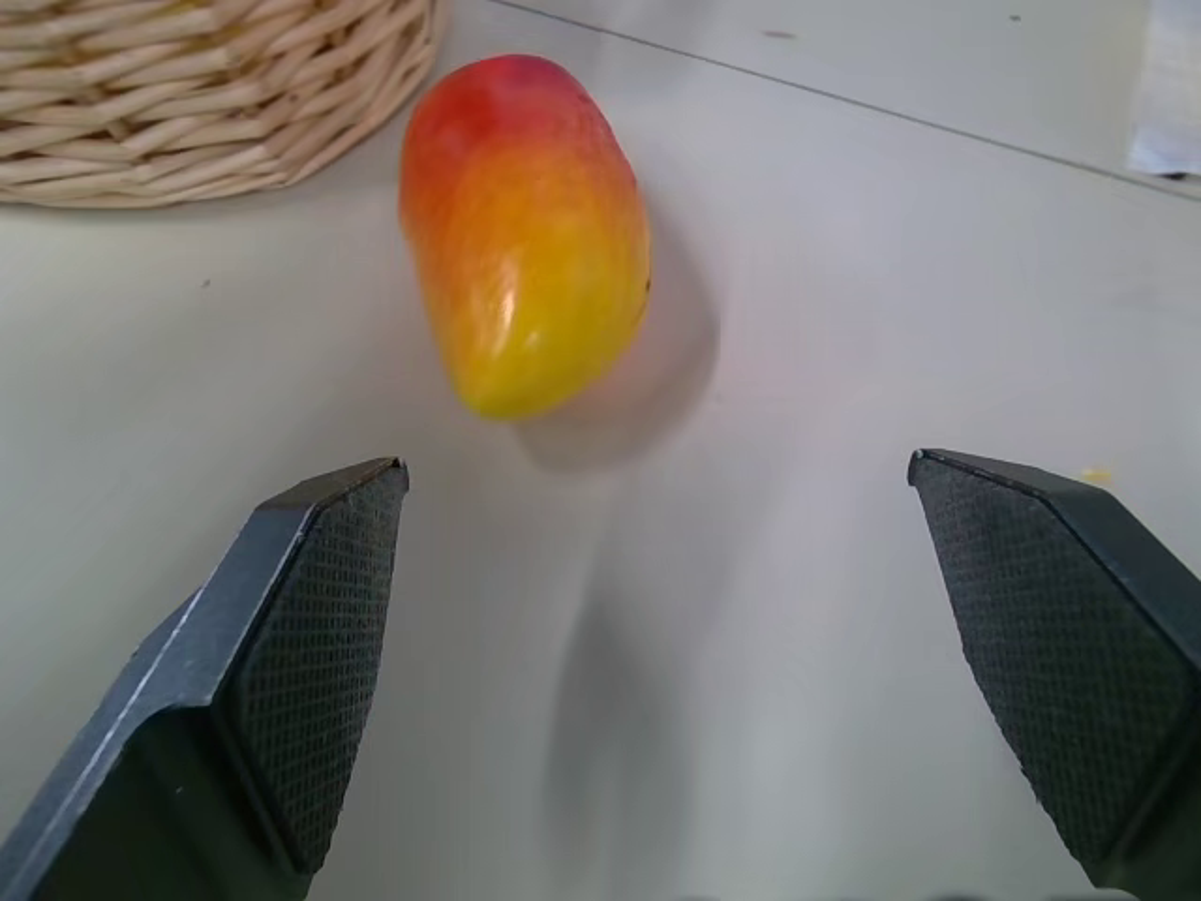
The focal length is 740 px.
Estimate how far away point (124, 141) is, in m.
0.18
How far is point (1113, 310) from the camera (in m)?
0.22
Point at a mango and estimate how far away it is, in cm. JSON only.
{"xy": [522, 211], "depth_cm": 14.8}
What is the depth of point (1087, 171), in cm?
25.0
